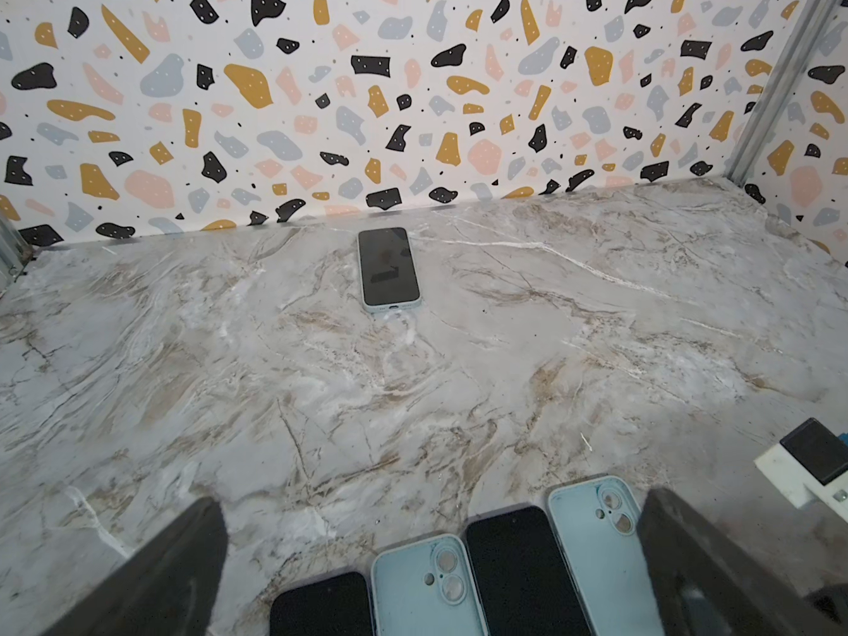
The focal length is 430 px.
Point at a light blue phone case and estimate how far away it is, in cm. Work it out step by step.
Location: (424, 592)
Opposite edges: (373, 597), (474, 584)
Span in pixels = sqrt((474 - 373)^2 + (597 - 584)^2) = 102 px
Physical span: about 7.6 cm
Distance = focal length * physical span / span in pixels = 430 * 7.6 / 102 = 32.0 cm
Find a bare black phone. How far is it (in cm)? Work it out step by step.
Location: (525, 588)
Opposite edges: (479, 595), (567, 569)
Span in pixels = sqrt((567 - 479)^2 + (595 - 569)^2) = 92 px
Physical span: about 7.0 cm
Distance = focal length * physical span / span in pixels = 430 * 7.0 / 92 = 32.7 cm
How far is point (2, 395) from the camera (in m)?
0.429
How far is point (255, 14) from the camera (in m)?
0.511
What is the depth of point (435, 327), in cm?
50.7
